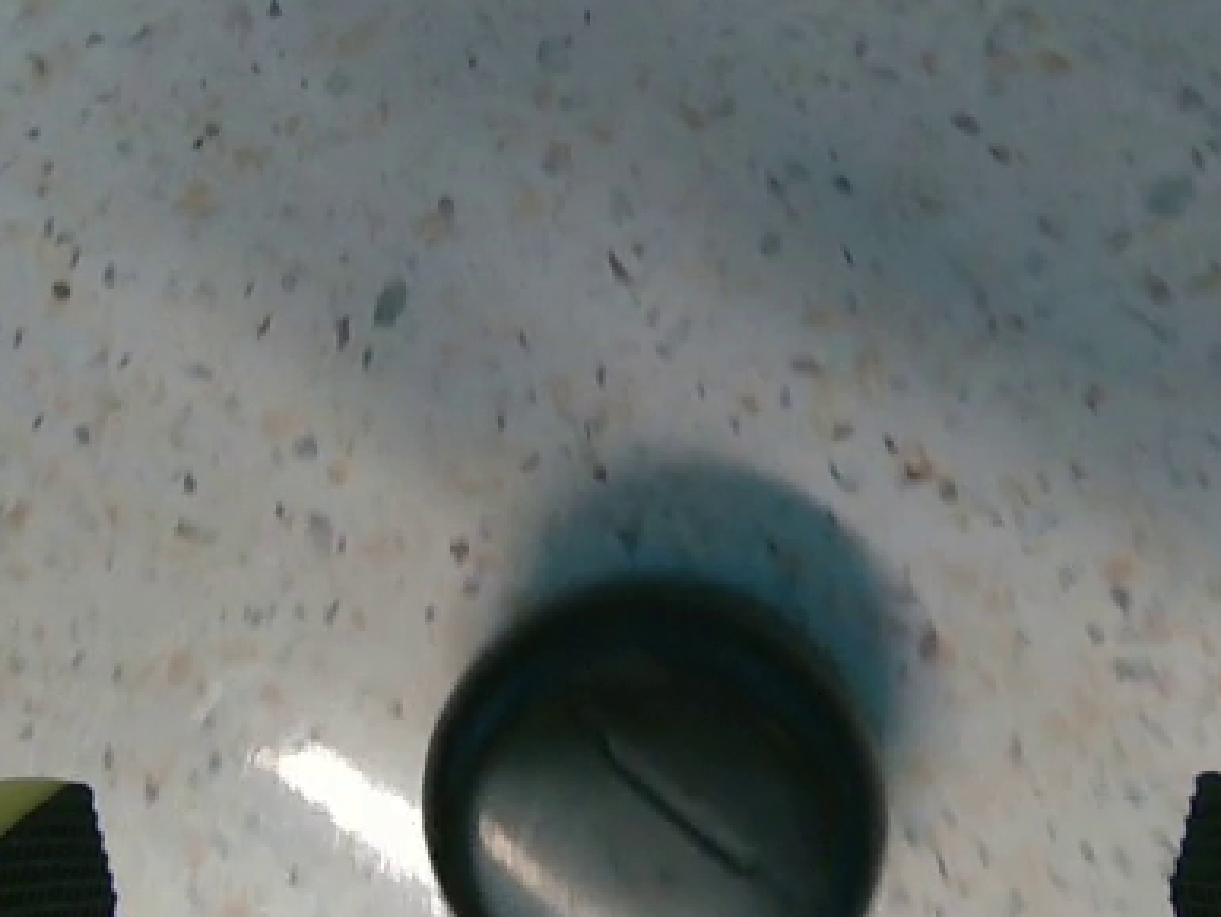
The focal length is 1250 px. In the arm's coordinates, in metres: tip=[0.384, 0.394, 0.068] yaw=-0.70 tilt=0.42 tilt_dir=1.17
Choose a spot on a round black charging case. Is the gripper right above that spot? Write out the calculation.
Round black charging case: at (658, 804)
Spot straight below the gripper: (676, 708)
Error right in the picture ≈ -0.002 m
Error up in the picture ≈ -0.010 m
Picture right, in the arm's axes = (cos(yaw), sin(yaw)) = (cos(-0.70), sin(-0.70)) = (0.765, -0.644)
Picture up, in the arm's axes = (-sin(yaw), cos(yaw)) = (0.644, 0.765)
Move = error right × picture right + error up × picture up = -0.002 × (0.765, -0.644) + (-0.010) × (0.644, 0.765) = (-0.008, -0.006) m
Target = tip + move = (0.384, 0.394) + (-0.008, -0.006) = (0.376, 0.388) m
Distance to move = √((-0.008)² + (-0.006)²) = 0.010 m
Lined up (within 0.02 m)? 0.010 < 0.02, so yes
